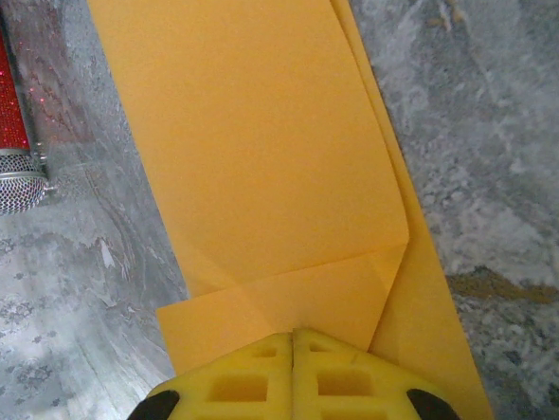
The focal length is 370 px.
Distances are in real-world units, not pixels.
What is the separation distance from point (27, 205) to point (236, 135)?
0.276m

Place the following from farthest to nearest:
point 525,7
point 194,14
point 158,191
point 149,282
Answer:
point 149,282 → point 158,191 → point 194,14 → point 525,7

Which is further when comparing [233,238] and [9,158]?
[9,158]

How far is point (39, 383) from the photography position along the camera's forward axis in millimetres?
635

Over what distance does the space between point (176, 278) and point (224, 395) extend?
0.083 meters

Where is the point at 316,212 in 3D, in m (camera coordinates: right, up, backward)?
(0.008, -0.001, -0.079)

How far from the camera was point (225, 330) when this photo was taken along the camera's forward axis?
12.0cm

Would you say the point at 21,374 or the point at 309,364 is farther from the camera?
the point at 21,374

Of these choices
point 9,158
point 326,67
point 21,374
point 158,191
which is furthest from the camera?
point 21,374

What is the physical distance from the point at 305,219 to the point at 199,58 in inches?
2.11

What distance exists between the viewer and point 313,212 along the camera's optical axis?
0.264 ft

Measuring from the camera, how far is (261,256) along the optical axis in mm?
98

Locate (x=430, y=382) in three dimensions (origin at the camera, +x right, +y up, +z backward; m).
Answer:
(0.028, -0.032, -0.066)

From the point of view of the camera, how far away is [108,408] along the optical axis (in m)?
0.340

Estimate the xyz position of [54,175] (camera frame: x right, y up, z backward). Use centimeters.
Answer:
(-17.3, 2.6, -28.7)

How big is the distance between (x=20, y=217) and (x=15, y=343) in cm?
24.0

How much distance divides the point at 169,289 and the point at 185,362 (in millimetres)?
30

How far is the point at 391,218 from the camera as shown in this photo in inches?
2.59

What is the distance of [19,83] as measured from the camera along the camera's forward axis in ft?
1.017

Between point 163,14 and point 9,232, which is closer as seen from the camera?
point 163,14

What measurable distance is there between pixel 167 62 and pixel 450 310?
0.102 metres

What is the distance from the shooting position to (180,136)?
0.117 m

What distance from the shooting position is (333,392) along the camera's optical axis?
0.072 m
